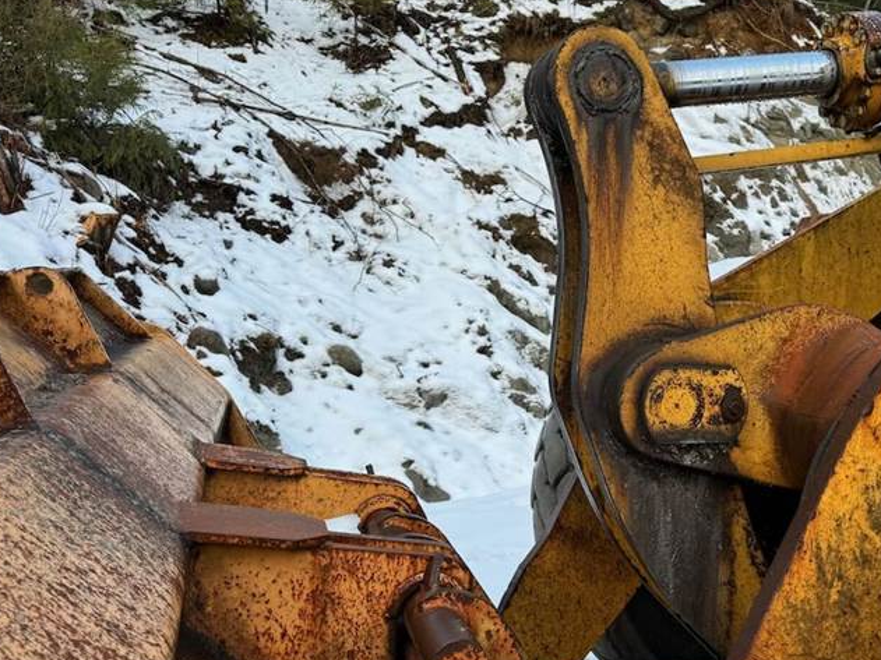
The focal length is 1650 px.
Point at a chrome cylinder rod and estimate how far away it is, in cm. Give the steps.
Location: (747, 77)
Edges: (659, 83), (839, 70)
Apparent span = sqrt((839 - 659)**2 + (83 - 70)**2) = 180 px
Real span ~ 46.9 cm
Distance from the camera = focal length * real span / apparent span = 1650 * 46.9 / 180 = 429.9 cm
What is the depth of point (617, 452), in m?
3.959
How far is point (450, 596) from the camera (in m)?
3.708
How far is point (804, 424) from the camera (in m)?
3.870
